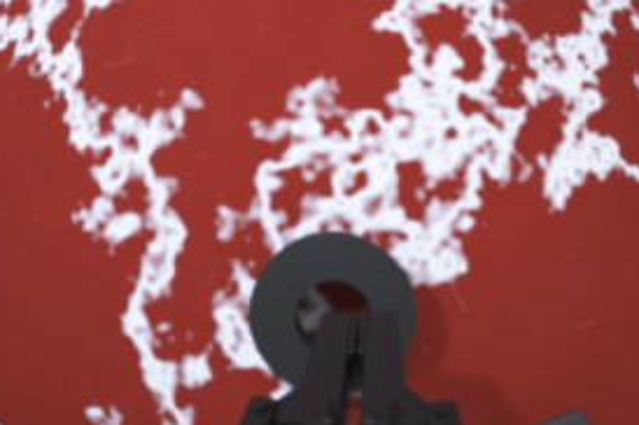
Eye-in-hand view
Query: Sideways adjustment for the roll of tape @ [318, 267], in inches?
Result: 0.7in to the left
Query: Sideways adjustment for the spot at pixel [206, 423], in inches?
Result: 3.2in to the left
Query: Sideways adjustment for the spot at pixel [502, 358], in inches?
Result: 2.7in to the right
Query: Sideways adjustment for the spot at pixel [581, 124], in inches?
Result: 4.6in to the right
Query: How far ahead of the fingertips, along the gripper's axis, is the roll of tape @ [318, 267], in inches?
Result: about 1.2in
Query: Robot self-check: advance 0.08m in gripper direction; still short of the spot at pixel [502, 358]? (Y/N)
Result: N
